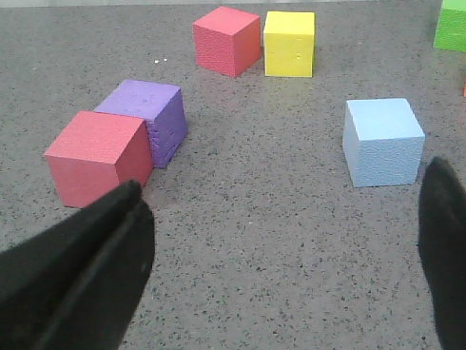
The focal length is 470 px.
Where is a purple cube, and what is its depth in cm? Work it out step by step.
Location: (146, 117)
Opposite edges: (120, 83), (182, 141)
Size in pixels = √((182 − 120)² + (141 − 83)²) = 85 px
Actual size ≈ 8.3 cm
Distance from the camera = focal length × actual size ÷ size in pixels = 470 × 8.3 ÷ 85 = 45.9 cm
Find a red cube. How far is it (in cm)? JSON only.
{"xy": [100, 156], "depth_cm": 37.6}
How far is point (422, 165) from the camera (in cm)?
46.5
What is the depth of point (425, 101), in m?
0.55
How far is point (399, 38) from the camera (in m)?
0.68
